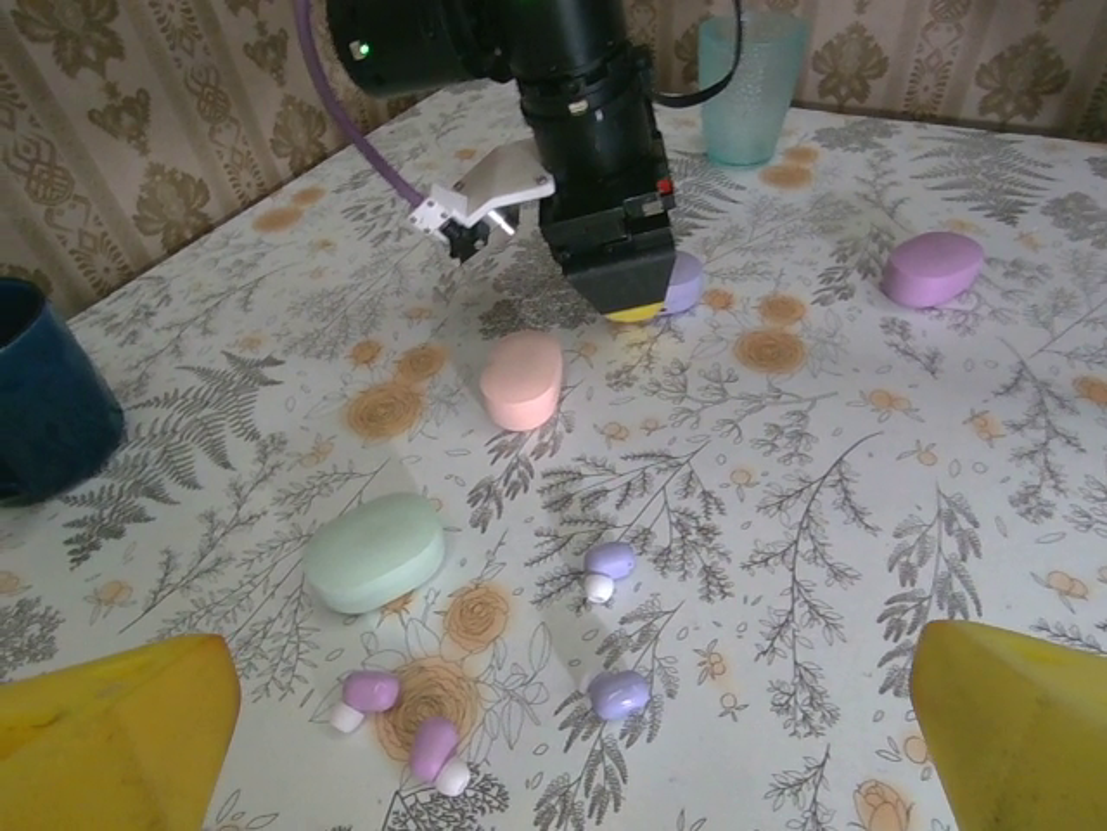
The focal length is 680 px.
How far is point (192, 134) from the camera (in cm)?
52.6
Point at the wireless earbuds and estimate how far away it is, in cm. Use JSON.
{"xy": [607, 566], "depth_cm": 28.1}
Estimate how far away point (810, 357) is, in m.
0.38
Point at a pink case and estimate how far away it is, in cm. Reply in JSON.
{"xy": [523, 378], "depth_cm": 34.7}
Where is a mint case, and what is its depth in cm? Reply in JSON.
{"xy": [376, 553], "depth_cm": 27.7}
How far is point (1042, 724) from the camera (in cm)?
6.7
